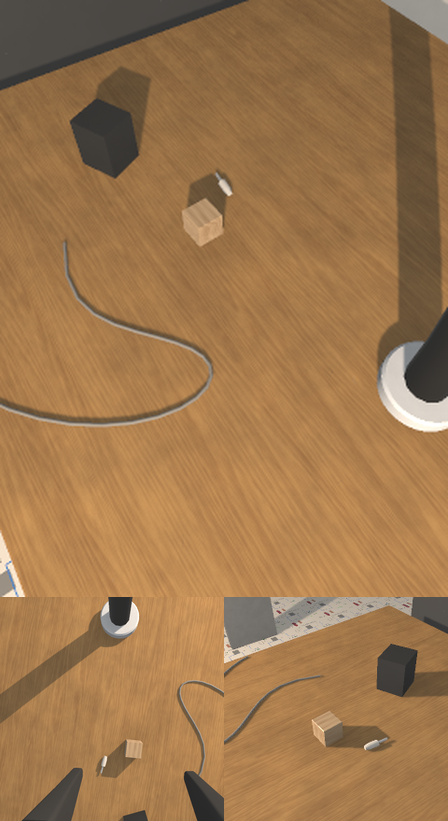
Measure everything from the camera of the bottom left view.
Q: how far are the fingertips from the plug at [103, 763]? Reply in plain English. It measures 13 in.
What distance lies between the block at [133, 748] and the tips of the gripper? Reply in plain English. Roughly 12 in.
